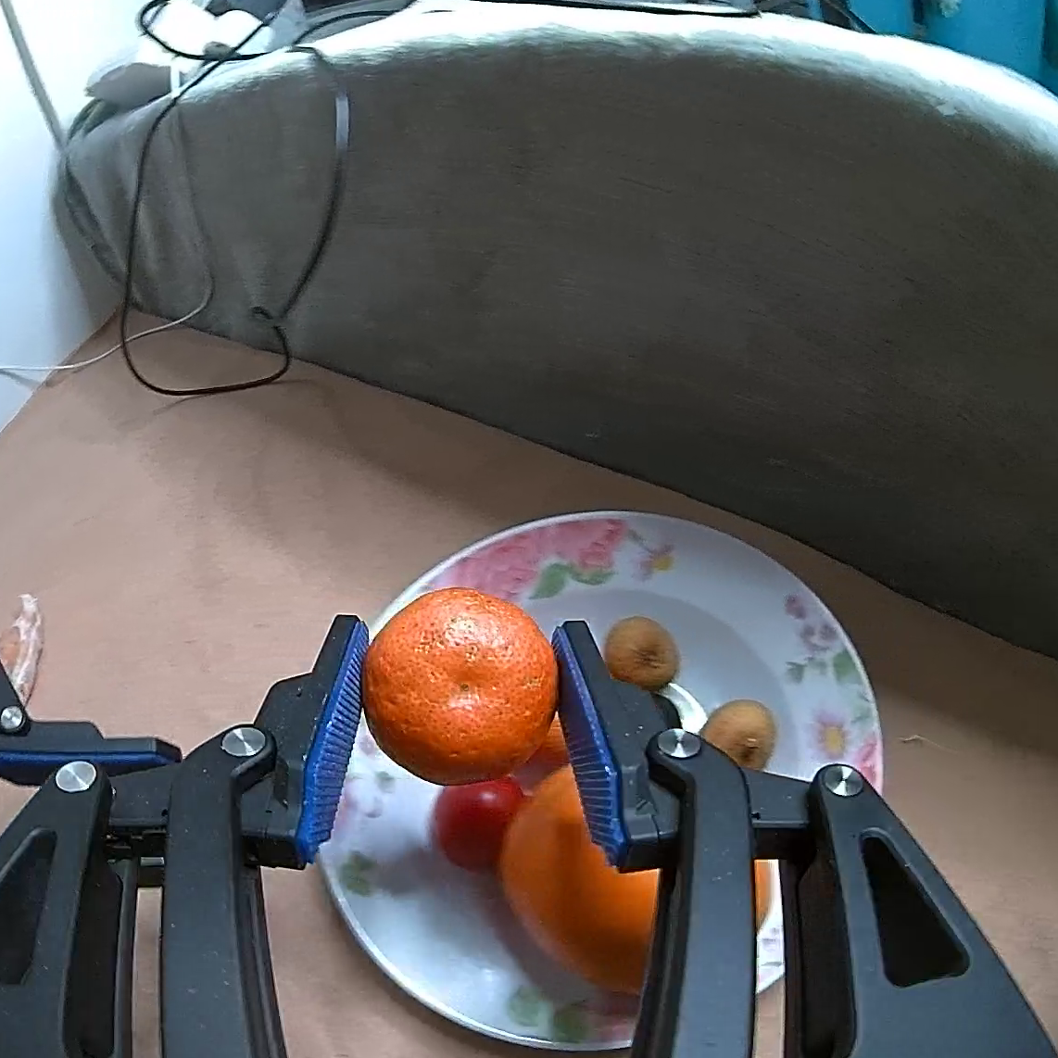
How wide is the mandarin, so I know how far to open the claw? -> roughly 3.8cm
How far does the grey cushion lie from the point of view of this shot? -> That's 14.9cm.
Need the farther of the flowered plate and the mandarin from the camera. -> The flowered plate, I'd say.
